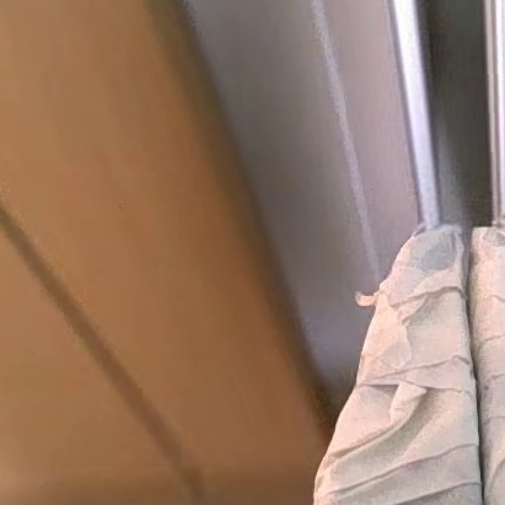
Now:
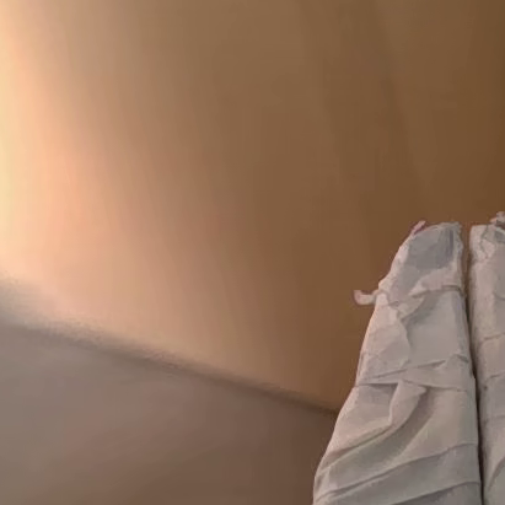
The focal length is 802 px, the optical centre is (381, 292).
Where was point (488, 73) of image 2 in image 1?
[126, 158]
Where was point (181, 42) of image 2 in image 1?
out of view
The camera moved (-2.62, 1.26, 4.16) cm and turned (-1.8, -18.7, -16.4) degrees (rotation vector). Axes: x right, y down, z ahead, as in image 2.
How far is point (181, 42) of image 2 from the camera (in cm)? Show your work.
Same point in image 1: out of view, so can't triangulate
Estimated depth ≈ 57.0 cm
